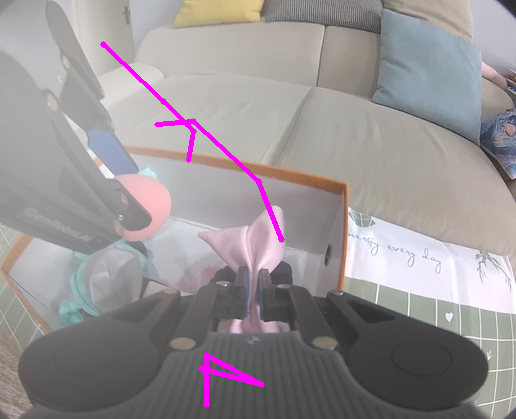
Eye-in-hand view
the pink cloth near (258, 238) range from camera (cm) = 17.2
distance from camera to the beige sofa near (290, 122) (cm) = 54.1
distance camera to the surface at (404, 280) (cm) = 25.5
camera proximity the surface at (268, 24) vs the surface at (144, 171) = surface at (144, 171)
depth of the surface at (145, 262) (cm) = 25.4
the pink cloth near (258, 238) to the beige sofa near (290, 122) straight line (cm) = 44.9
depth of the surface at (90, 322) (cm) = 6.1
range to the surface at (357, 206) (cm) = 36.1
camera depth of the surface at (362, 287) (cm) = 25.4
